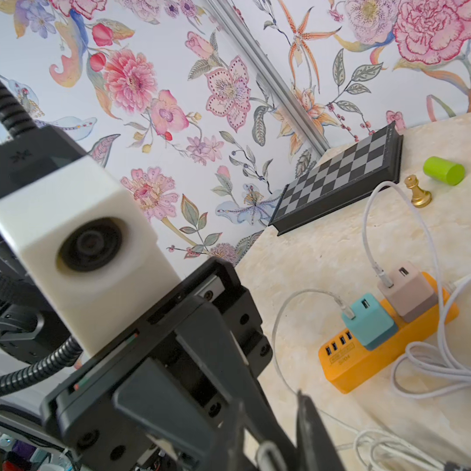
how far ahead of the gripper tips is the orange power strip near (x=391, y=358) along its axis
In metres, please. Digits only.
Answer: 0.177
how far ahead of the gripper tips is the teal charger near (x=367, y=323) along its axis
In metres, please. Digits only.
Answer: 0.174
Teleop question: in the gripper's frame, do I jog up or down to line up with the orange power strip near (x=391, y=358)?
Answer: down
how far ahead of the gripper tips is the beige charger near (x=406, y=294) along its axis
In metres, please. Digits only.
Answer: 0.178
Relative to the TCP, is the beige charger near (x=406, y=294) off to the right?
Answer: yep
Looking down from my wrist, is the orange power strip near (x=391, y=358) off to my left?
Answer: nope
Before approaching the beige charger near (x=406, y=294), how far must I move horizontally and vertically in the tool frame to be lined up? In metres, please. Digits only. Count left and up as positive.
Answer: -0.133, -0.077
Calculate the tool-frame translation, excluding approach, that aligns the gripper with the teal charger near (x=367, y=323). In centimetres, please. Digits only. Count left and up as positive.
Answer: -9.8, -10.6
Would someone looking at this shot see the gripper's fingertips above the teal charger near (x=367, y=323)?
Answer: nope
